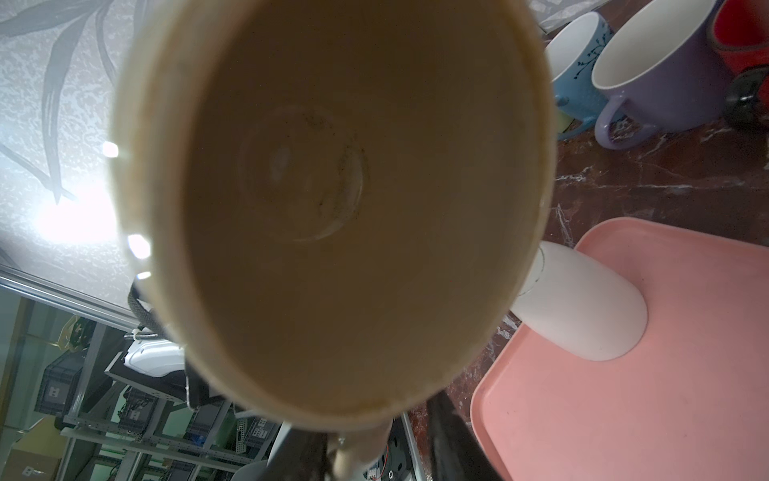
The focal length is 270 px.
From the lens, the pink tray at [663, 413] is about 0.196 m away.
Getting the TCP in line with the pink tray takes 0.208 m to the right and 0.103 m down.
